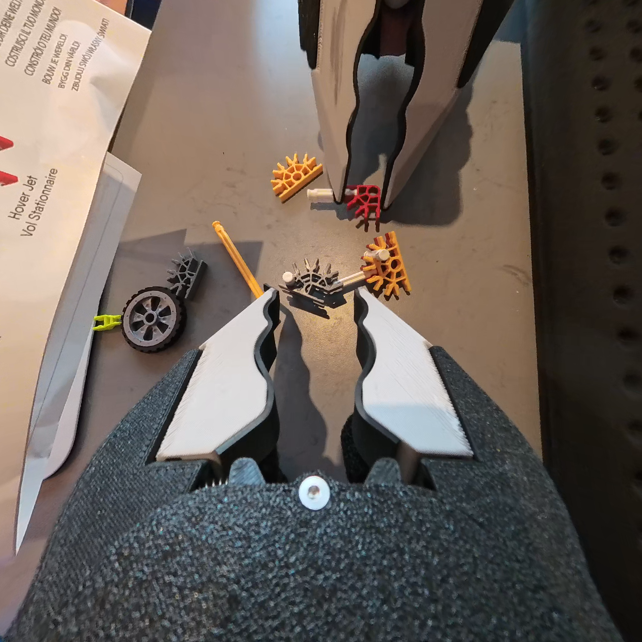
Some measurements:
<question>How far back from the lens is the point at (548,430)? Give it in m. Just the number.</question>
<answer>0.145</answer>
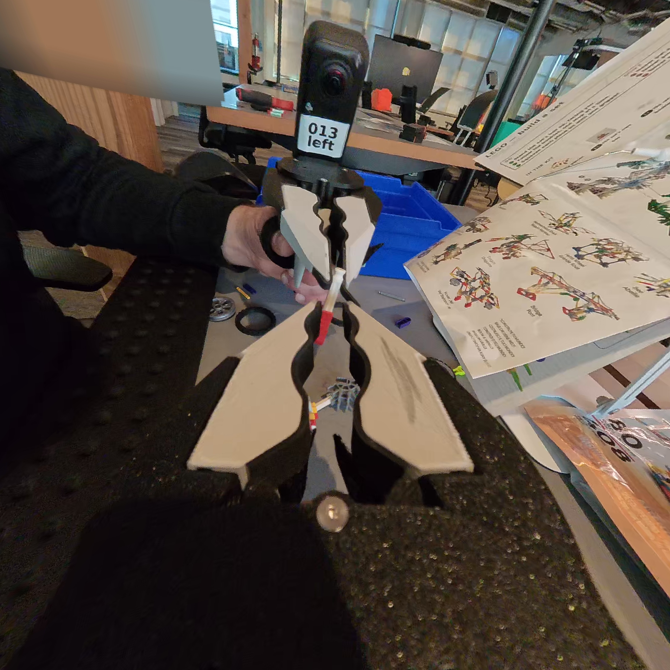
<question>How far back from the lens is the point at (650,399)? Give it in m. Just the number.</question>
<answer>0.345</answer>
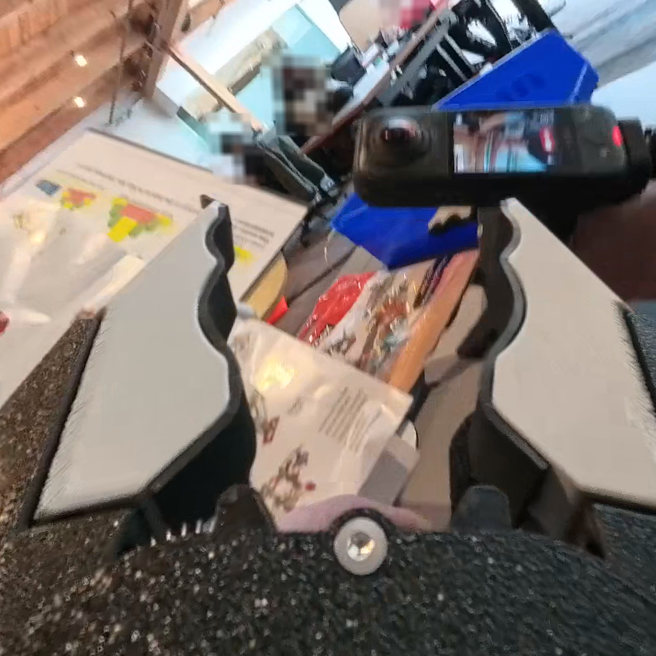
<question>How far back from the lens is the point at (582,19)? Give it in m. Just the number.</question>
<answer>2.616</answer>
